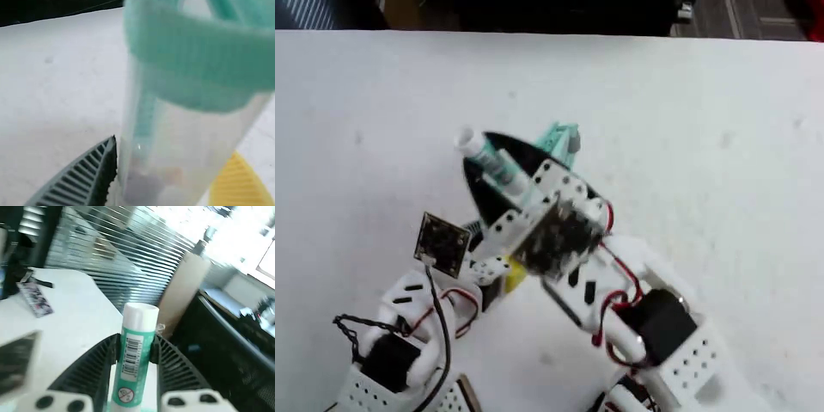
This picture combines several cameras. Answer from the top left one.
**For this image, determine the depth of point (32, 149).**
10.4 inches

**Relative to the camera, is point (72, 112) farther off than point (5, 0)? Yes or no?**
no

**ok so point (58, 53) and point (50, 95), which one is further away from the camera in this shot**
point (58, 53)

